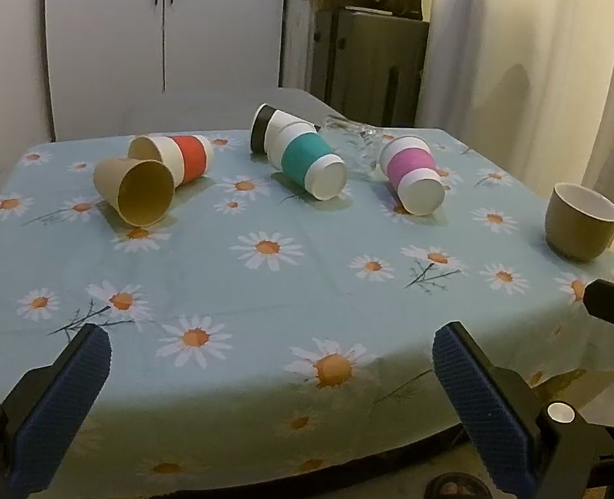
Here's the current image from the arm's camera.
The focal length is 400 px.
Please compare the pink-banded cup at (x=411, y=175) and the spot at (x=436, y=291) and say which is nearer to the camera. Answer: the spot at (x=436, y=291)
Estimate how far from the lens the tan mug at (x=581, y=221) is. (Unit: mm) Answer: 386 mm
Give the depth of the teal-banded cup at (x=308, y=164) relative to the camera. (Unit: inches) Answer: 18.1 in
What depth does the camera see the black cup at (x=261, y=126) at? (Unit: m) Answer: 0.540 m
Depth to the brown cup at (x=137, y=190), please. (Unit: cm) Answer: 38.7 cm
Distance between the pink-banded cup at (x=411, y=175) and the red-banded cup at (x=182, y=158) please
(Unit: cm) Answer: 26.3 cm
